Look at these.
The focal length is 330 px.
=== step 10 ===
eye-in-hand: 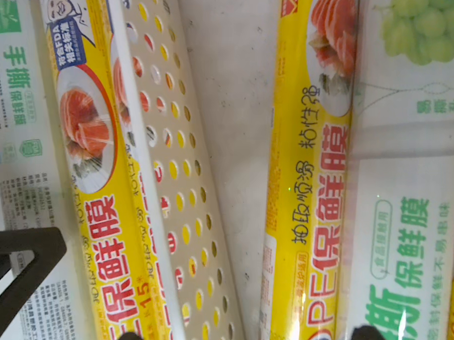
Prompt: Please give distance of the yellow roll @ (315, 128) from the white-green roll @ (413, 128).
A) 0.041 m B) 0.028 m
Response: A) 0.041 m

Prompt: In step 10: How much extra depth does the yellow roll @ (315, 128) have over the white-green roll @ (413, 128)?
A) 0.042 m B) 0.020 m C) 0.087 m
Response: B) 0.020 m

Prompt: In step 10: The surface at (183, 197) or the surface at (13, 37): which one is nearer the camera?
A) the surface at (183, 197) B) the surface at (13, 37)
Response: A) the surface at (183, 197)

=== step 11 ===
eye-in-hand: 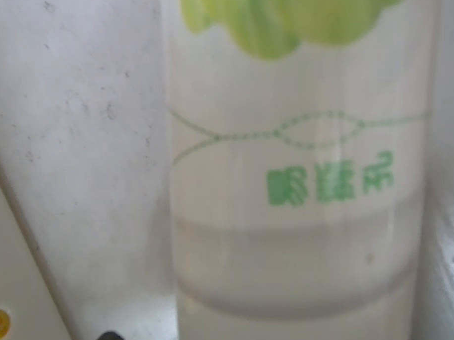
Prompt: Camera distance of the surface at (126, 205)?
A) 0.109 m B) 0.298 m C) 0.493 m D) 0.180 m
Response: A) 0.109 m

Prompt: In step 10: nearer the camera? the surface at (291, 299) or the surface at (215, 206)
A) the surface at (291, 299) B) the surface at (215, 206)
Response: A) the surface at (291, 299)

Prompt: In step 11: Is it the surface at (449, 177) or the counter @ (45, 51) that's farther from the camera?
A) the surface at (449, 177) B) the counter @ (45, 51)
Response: B) the counter @ (45, 51)

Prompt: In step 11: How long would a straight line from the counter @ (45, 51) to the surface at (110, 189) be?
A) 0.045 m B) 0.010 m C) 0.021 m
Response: A) 0.045 m

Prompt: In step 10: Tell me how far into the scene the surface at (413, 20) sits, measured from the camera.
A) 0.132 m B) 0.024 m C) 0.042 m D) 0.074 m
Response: A) 0.132 m

